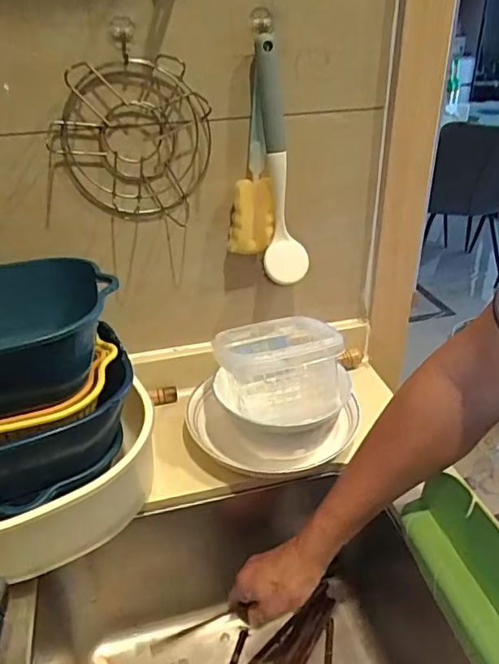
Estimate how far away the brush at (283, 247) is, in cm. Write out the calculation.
Edges: (255, 41), (292, 284)
True size parallel to the image plane ≈ 27.4 cm
Size in the image = sqrt((292 - 255)^2 + (284 - 41)^2) = 246 px
Focal length ≈ 530 px
Depth = focal length * true size / size in the image = 530 * 27.4 / 246 = 59.0 cm
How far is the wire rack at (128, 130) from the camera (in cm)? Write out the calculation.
Edges: (127, 55), (127, 220)
True size parallel to the image plane ≈ 17.4 cm
Size in the image = 220 - 55 = 165 px
Depth = focal length * true size / size in the image = 530 * 17.4 / 165 = 55.9 cm
